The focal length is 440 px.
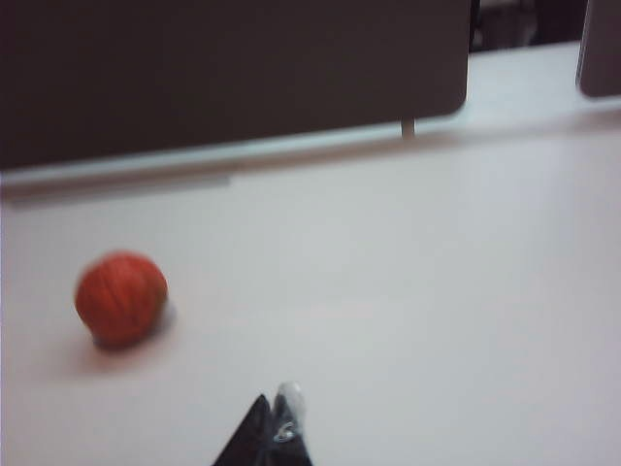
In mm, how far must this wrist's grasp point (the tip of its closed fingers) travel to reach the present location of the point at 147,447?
257

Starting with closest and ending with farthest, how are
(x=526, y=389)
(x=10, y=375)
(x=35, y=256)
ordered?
(x=526, y=389) < (x=10, y=375) < (x=35, y=256)

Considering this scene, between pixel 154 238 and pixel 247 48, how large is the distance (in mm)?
366

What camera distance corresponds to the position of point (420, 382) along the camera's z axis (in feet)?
1.05

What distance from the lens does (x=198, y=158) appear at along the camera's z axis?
858 millimetres

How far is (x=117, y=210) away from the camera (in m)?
0.67

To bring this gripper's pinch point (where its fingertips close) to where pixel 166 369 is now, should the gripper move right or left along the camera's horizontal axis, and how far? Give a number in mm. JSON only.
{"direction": "left", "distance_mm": 114}

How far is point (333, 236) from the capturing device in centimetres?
52.4

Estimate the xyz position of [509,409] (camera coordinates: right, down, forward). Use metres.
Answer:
(0.128, 0.117, 0.292)

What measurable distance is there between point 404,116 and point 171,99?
16.48 inches

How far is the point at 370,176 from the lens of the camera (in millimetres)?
679

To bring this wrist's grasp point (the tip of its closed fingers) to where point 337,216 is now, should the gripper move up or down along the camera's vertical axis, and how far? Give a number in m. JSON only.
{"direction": "up", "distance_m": 0.056}

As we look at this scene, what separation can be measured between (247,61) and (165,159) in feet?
0.87

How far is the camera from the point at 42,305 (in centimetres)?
47.0

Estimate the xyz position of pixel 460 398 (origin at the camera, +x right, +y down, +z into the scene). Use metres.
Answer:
(0.099, 0.115, 0.305)

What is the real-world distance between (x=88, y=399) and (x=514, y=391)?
0.32 meters

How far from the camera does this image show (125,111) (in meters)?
0.79

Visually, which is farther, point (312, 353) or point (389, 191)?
point (389, 191)

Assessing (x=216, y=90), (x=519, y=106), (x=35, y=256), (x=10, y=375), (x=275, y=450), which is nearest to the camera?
(x=275, y=450)

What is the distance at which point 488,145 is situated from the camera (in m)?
0.74

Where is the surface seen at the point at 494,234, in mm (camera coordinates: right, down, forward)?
(196, 3, 486)

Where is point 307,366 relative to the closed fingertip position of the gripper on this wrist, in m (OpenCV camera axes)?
(0.002, 0.069, 0.252)

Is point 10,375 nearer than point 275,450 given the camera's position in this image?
No

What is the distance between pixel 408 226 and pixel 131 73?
0.55m

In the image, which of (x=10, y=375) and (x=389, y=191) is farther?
(x=389, y=191)

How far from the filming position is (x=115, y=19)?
709 millimetres

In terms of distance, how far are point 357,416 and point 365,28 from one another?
2.062ft
